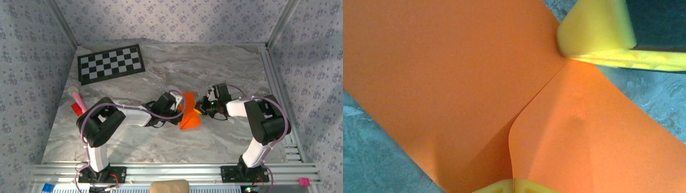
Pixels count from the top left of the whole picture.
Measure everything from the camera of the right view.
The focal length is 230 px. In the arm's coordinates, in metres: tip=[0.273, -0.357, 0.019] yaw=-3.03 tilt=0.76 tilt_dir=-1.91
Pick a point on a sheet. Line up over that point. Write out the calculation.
Sheet: at (437, 60)
Going straight down, the gripper lands at: (510, 191)
Error right in the image ≈ -0.033 m
Error up in the image ≈ 0.053 m
Image right, in the arm's axes = (cos(yaw), sin(yaw)) = (cos(-3.03), sin(-3.03)) = (-0.994, -0.111)
Image up, in the arm's axes = (-sin(yaw), cos(yaw)) = (0.111, -0.994)
Move = error right × image right + error up × image up = -0.033 × (-0.994, -0.111) + 0.053 × (0.111, -0.994) = (0.039, -0.049) m
Target = tip + move = (0.273, -0.357) + (0.039, -0.049) = (0.312, -0.406) m
Distance to move = √(0.039² + (-0.049)²) = 0.063 m
Already lined up (within 0.02 m)? 0.063 ≥ 0.02, so no
